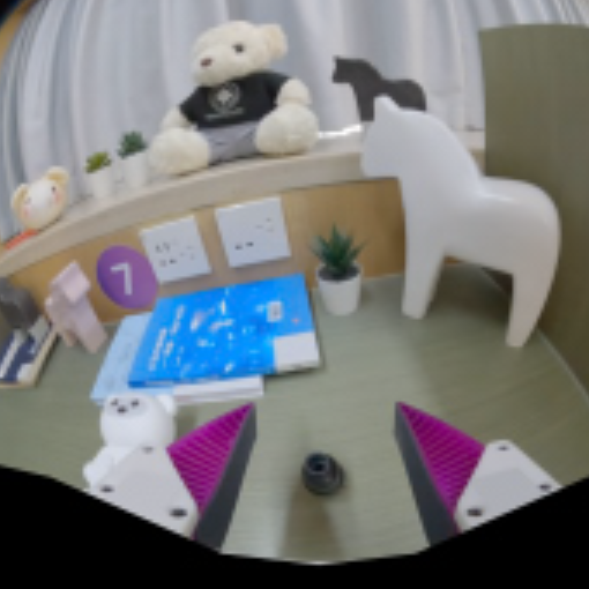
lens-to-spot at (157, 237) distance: 38.8 cm
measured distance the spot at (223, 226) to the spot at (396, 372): 27.9 cm
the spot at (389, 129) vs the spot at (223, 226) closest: the spot at (389, 129)
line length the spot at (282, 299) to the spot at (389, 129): 24.7 cm
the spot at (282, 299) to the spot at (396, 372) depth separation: 9.0 cm
